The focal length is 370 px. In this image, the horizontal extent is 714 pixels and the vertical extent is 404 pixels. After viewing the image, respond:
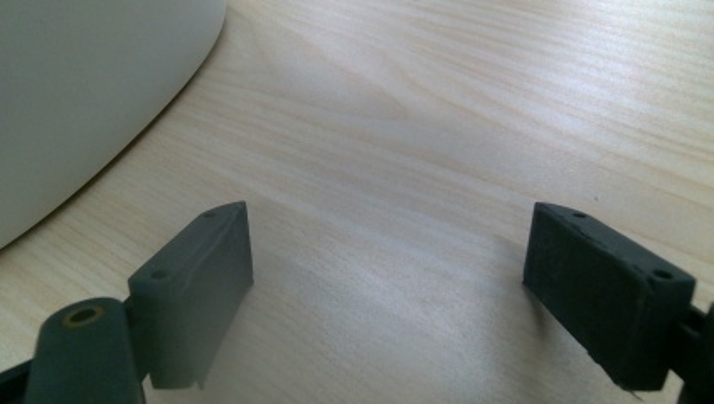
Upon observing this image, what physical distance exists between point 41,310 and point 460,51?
0.169m

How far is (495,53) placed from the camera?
0.152 meters

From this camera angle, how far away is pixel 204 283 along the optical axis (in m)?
0.068

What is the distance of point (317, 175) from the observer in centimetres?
12.4

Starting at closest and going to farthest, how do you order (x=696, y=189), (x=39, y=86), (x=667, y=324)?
(x=667, y=324)
(x=39, y=86)
(x=696, y=189)

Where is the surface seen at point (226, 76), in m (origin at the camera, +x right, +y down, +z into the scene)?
(-0.051, -0.049, 0.144)

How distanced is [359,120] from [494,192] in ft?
0.177

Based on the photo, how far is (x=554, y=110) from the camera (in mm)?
138

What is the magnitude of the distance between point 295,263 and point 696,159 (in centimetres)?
14.4

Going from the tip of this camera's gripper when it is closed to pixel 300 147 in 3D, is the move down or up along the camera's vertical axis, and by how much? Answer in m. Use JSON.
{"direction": "up", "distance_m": 0.026}

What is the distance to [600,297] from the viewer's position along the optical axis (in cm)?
6.9

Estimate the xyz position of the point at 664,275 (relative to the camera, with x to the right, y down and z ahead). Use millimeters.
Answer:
(51, 12, 61)

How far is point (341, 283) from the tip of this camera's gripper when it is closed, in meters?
0.023

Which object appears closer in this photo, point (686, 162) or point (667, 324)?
point (667, 324)

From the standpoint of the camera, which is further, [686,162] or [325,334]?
[686,162]

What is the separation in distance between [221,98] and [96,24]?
4.3 cm

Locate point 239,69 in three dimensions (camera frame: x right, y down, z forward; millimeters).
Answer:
(-47, -53, 146)

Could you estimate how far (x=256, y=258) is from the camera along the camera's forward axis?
0.110m

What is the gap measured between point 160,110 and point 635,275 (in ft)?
0.490

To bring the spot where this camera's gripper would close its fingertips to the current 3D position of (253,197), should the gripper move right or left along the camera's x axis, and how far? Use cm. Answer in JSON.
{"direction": "left", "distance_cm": 4.3}

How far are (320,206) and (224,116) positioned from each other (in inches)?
2.06

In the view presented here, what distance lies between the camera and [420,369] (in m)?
0.097

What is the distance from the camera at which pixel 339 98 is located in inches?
5.51

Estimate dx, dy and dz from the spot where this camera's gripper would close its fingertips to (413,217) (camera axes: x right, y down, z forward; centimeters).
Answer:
(0.9, -0.1, 0.5)

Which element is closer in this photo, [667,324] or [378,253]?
[667,324]

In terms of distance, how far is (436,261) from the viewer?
11.0 centimetres

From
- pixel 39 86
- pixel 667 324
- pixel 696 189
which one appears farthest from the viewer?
pixel 696 189
